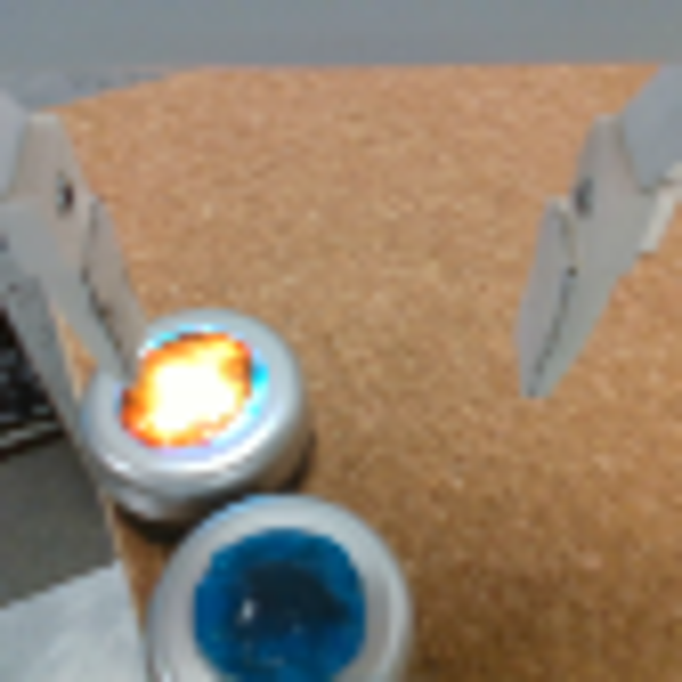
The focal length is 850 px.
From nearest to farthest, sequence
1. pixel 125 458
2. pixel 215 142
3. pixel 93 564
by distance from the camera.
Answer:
pixel 125 458 < pixel 215 142 < pixel 93 564

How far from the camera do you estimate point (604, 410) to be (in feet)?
0.950

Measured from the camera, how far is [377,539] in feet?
0.746

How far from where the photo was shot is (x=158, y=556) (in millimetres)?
265

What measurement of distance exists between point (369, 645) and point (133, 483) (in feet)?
0.275

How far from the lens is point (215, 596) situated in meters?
0.210

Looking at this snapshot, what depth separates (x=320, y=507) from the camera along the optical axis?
0.767ft

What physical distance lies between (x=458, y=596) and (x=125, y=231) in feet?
0.661

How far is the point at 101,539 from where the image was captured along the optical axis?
168.4 centimetres

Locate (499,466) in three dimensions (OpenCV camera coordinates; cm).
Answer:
(4.9, 4.1, 27.9)

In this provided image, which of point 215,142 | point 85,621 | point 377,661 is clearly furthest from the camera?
point 85,621

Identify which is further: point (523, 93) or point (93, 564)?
point (93, 564)

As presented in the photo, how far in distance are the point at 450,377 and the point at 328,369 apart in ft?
0.143

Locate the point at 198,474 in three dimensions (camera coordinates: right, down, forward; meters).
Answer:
(-0.042, 0.038, 0.242)

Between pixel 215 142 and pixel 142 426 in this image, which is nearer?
pixel 142 426

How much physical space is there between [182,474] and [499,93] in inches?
9.80

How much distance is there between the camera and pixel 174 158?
15.03 inches

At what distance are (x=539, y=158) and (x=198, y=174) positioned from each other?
5.83 inches

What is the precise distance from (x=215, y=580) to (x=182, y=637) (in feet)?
0.050

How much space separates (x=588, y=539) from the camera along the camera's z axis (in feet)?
0.857

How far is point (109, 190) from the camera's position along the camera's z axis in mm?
370

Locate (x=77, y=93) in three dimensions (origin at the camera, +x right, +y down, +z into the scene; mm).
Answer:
(-319, -294, 1015)

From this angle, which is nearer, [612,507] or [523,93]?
[612,507]
